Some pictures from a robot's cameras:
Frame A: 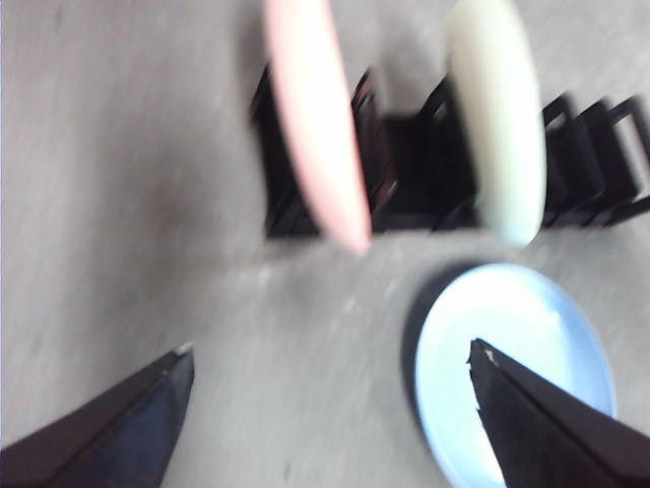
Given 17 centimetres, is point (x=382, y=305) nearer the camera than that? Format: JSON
{"result": false}
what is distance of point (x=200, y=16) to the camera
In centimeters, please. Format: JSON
{"result_cm": 41.4}
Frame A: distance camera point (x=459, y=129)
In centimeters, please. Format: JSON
{"result_cm": 37.0}
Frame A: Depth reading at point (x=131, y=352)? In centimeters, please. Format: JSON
{"result_cm": 30.6}
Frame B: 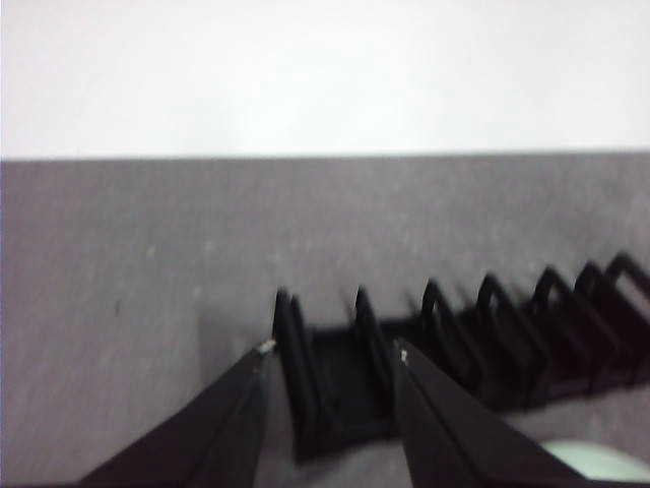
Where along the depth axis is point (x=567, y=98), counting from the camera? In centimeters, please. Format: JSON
{"result_cm": 80.8}
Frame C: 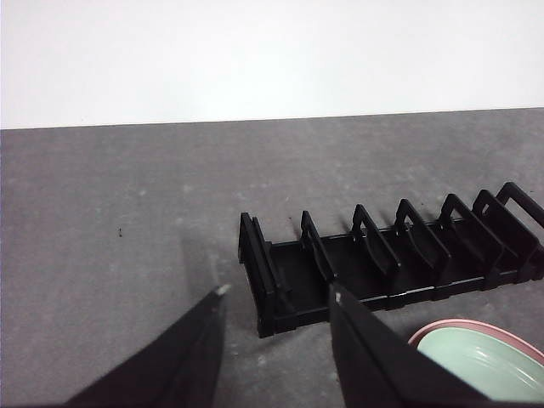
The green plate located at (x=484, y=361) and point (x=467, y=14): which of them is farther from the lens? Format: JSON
{"result": "point (x=467, y=14)"}
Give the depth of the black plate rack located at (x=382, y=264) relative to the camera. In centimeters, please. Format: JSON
{"result_cm": 47.1}
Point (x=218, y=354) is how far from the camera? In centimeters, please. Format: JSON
{"result_cm": 10.9}
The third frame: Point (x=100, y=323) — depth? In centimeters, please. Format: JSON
{"result_cm": 41.3}
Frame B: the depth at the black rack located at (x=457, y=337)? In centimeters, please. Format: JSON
{"result_cm": 40.7}
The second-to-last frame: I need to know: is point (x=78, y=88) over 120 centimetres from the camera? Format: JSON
{"result": false}
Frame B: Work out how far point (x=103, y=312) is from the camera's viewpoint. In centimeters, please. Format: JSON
{"result_cm": 45.9}
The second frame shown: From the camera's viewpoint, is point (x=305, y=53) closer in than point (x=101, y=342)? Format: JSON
{"result": false}
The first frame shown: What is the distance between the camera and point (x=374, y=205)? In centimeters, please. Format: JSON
{"result_cm": 36.7}
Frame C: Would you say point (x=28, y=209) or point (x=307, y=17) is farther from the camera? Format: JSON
{"result": "point (x=307, y=17)"}
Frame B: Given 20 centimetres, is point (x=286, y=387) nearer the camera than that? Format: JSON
{"result": false}
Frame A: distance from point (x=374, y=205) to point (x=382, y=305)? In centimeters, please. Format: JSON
{"result_cm": 8.5}
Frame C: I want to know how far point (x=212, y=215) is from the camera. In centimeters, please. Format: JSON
{"result_cm": 55.6}
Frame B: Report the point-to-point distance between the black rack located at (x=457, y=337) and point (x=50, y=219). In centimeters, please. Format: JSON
{"result_cm": 48.0}
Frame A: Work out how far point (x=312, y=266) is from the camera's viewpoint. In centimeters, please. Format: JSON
{"result_cm": 37.4}
